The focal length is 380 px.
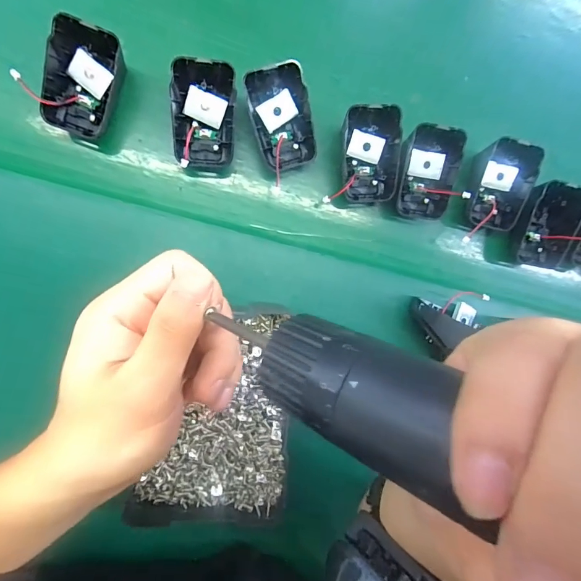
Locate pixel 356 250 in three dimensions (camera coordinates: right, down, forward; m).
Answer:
(0.056, -0.034, 0.323)

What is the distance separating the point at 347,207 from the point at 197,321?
0.681ft

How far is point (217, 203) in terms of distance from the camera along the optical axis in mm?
304

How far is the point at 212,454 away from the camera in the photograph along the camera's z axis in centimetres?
27.6

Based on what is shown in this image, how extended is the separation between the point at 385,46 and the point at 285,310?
239 millimetres

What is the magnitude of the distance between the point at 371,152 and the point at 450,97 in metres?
0.099

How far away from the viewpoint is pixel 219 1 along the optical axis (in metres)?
0.296

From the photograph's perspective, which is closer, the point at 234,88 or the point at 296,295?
the point at 234,88

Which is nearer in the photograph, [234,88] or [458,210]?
[234,88]

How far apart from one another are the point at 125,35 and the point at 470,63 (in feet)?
0.928

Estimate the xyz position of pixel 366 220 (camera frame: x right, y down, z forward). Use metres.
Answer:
(0.065, -0.059, 0.324)

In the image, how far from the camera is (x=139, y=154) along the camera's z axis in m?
0.294

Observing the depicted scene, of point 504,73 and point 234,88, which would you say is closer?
point 234,88

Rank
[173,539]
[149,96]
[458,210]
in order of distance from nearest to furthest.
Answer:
1. [173,539]
2. [149,96]
3. [458,210]

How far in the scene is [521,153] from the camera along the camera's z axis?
30.0 centimetres

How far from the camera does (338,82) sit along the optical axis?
1.034 feet

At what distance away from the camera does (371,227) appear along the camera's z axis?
32.4 centimetres

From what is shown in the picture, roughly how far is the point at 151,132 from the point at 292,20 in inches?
5.75

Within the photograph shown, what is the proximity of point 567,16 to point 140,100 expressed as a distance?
0.376 metres

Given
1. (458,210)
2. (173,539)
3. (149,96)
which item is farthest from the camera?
(458,210)

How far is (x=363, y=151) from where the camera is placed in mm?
301

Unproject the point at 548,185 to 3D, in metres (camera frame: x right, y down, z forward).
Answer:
(0.207, -0.084, 0.305)

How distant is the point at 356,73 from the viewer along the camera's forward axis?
1.042 feet
